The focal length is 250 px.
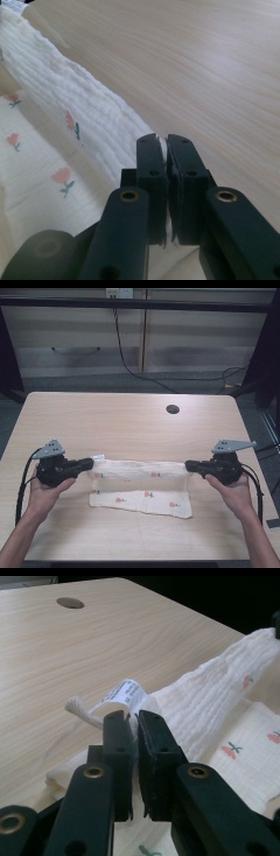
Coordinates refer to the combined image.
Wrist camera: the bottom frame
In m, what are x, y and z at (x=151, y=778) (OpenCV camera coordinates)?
(0.003, 0.019, 0.079)

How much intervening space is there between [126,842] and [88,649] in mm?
251

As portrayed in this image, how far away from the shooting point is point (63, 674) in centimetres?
28.3

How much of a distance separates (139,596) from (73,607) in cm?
18.5

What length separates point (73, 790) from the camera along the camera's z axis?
0.061 m

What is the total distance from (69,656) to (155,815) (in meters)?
0.272

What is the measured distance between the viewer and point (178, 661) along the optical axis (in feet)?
1.253

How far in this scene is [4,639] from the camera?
0.299m

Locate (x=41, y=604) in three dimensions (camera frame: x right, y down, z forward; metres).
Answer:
(-0.163, -0.184, 0.400)

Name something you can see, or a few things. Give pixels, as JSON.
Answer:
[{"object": "white care label", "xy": [125, 694]}]

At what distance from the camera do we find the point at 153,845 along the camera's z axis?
0.582ft

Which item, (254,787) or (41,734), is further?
(254,787)

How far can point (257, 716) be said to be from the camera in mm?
333

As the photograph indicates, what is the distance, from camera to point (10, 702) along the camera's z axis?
0.751 ft

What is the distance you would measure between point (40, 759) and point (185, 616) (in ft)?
1.480

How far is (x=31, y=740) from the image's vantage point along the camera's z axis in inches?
8.10

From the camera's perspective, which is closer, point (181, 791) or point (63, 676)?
point (181, 791)

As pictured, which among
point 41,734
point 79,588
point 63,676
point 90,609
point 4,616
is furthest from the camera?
point 79,588
